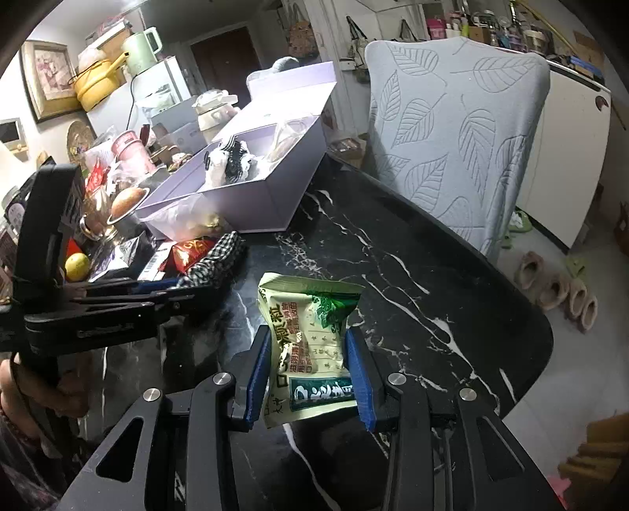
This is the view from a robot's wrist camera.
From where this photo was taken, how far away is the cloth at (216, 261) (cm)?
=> 19.8cm.
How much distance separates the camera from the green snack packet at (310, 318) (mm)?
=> 112mm.
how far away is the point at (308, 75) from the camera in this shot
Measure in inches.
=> 17.3in.
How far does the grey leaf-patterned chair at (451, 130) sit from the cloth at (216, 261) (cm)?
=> 44.6cm.
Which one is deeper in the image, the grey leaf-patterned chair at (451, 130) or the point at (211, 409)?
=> The grey leaf-patterned chair at (451, 130).
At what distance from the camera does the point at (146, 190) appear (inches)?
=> 13.2in.
